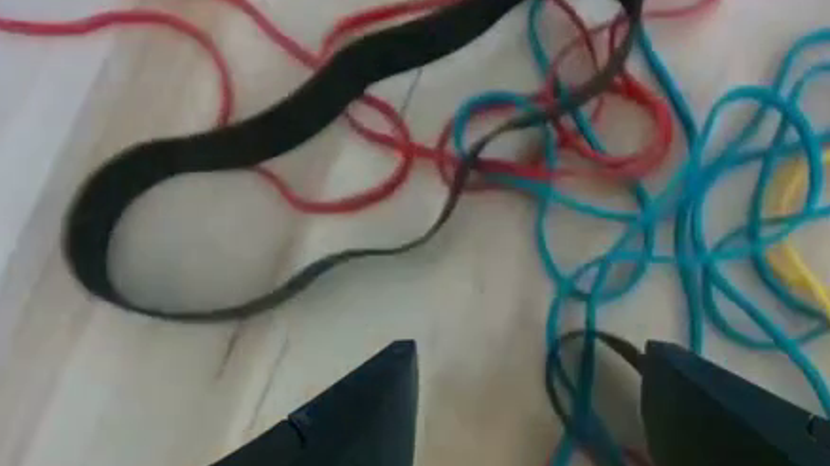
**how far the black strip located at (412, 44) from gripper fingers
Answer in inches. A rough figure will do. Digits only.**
4

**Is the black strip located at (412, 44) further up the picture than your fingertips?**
yes

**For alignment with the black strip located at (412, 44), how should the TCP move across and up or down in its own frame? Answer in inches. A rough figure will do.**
1 left / 2 up

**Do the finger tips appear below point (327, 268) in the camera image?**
yes

